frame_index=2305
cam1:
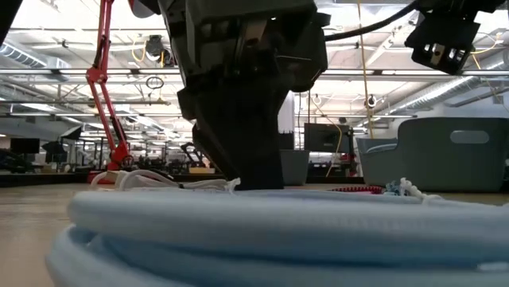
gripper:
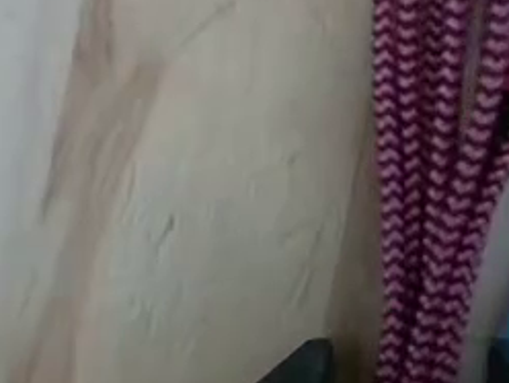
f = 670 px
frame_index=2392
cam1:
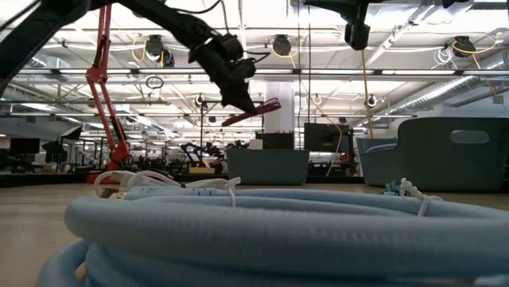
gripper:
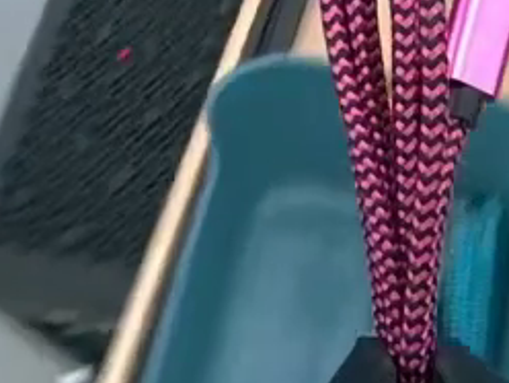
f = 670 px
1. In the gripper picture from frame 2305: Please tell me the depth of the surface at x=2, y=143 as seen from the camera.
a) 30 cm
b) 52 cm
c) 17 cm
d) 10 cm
d
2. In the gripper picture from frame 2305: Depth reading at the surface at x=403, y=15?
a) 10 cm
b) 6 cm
a
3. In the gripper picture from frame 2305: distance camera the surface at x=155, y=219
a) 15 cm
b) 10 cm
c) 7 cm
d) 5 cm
b
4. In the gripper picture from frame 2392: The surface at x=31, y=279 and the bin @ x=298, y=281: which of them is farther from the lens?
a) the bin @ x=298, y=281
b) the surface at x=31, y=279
b
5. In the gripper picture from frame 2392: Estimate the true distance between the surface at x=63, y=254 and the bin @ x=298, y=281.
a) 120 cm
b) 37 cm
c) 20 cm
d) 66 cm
b
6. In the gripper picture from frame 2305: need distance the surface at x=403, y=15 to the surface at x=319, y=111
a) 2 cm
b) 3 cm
a
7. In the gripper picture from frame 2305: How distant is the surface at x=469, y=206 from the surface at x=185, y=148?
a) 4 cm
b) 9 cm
a
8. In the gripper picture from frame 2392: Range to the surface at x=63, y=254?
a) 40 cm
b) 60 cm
b
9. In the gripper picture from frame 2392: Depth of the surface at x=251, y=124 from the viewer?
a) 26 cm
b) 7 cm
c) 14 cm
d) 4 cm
a
